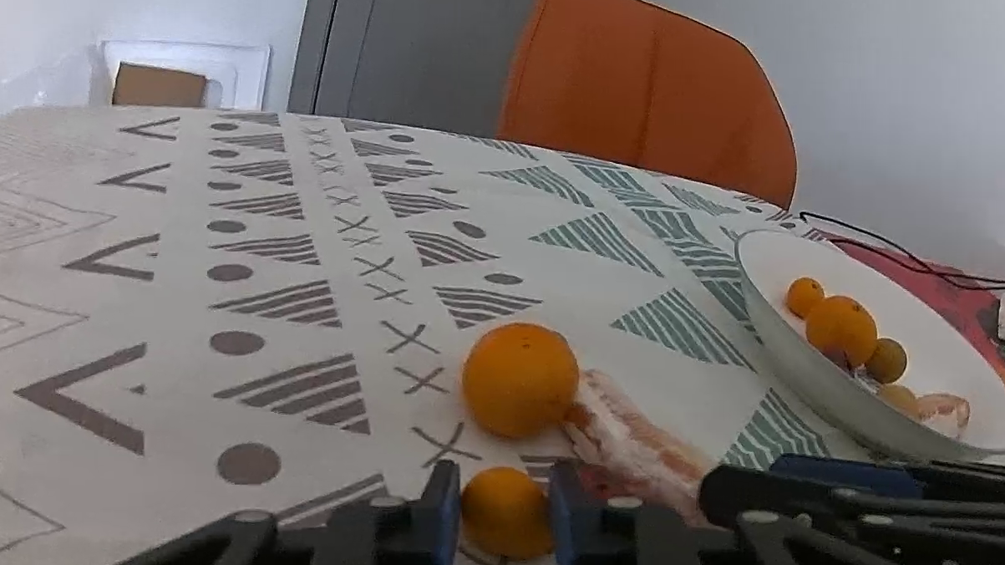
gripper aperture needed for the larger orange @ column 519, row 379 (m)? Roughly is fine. My estimate is 0.04 m.
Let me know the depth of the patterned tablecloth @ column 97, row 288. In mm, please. I'd say 197 mm.
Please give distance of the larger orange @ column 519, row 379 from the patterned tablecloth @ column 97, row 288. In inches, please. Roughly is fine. It comes to 6 in.
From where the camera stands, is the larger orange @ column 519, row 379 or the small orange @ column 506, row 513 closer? Pretty sure it's the small orange.
